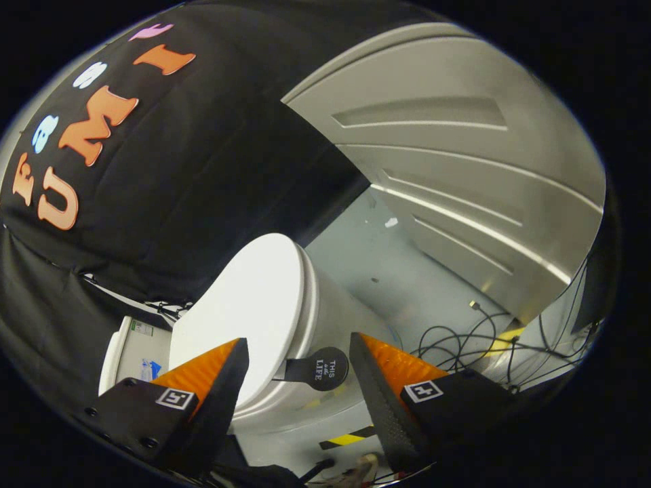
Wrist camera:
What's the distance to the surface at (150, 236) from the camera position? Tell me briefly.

The distance between the lens and the surface at (150, 236) is 33.8 inches.

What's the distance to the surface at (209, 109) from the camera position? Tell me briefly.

The distance between the lens and the surface at (209, 109) is 26.1 inches.

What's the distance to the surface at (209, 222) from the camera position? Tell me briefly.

The distance between the lens and the surface at (209, 222) is 38.6 inches.

